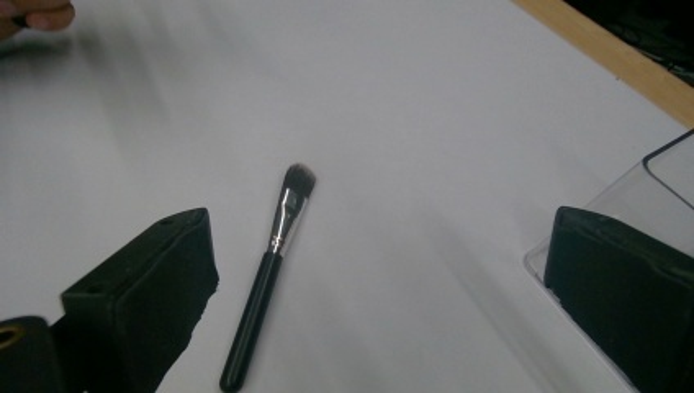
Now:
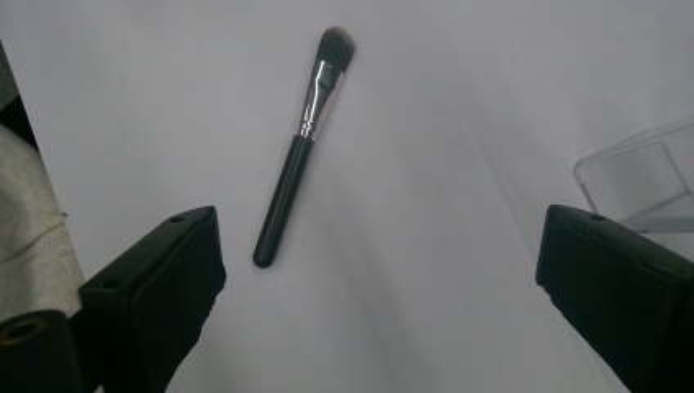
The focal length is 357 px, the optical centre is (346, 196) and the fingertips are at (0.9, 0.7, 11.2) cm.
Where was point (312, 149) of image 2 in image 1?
[281, 264]
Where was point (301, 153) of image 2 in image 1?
[271, 267]
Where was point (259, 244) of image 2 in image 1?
[227, 366]
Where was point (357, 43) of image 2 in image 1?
[318, 176]
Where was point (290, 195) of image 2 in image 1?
[260, 310]
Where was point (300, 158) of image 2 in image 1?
[269, 272]
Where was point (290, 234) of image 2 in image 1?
[261, 354]
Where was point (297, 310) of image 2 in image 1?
out of view
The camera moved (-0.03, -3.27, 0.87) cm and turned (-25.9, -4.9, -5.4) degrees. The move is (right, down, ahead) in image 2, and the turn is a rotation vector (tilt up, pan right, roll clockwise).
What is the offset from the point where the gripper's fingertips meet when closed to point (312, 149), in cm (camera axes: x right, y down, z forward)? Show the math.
Same point in image 1: (281, 264)
Lens distortion: small
Corrected for the turn = (281, 264) rotated by (25.9, 4.9, 5.4) degrees = (313, 95)
Disparity in y = 95 - 149 = -54 px
Pixels from centre = 95 - 196 = -101 px
Depth = (focal length * move down - pixels from centre * move ahead) / disparity = (357 * (-3.27) - (-101) * 0.87) / (-54) = (-1167.39 - (-87.87)) / (-54) = -1079.52 / (-54) = 20.0 cm
Right of the camera = (x - centre x) * depth / focal length = (312 - 346) * 20.0 / 357 = -1.9 cm
Down from the camera = (y - centre y) * depth / focal length = (149 - 196) * 20.0 / 357 = -2.6 cm
Offset = (right, down, depth) - fingertips = (-1.9, -2.6, 20.0) - (0.9, 0.7, 11.2) = (-2.8, -3.3, 8.8) cm
Between the fingers? no
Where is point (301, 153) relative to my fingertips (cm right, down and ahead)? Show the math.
Same point in image 1: (271, 267)
Lens distortion: small
Corrected for the turn = (271, 267) rotated by (25.9, 4.9, 5.4) degrees = (303, 97)
Disparity in y = 97 - 153 = -56 px
Pixels from centre = 97 - 196 = -99 px
Depth = (focal length * move down - pixels from centre * move ahead) / disparity = (357 * (-3.27) - (-99) * 0.87) / (-56) = (-1167.39 - (-86.13)) / (-56) = -1081.26 / (-56) = 19.3 cm
Right of the camera = (x - centre x) * depth / focal length = (301 - 346) * 19.3 / 357 = -2.4 cm
Down from the camera = (y - centre y) * depth / focal length = (153 - 196) * 19.3 / 357 = -2.3 cm
Offset = (right, down, depth) - fingertips = (-2.4, -2.3, 19.3) - (0.9, 0.7, 11.2) = (-3.3, -3.0, 8.1) cm
Between the fingers? no
